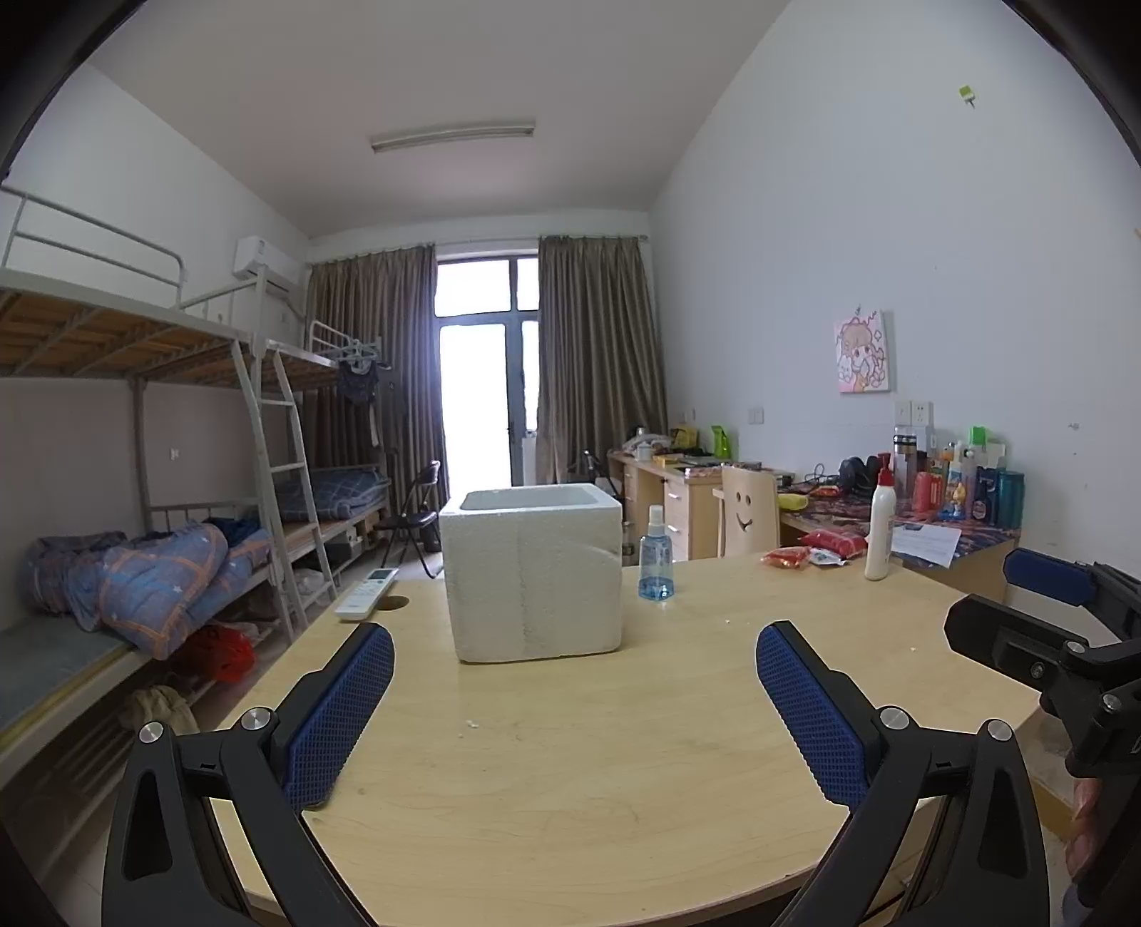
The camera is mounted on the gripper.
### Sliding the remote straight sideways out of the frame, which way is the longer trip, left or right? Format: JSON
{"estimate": "right"}

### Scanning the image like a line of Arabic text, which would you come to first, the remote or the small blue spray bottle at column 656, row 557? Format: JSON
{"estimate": "the small blue spray bottle"}

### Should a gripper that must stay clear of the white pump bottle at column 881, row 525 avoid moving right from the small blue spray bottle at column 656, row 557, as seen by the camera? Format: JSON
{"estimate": "yes"}

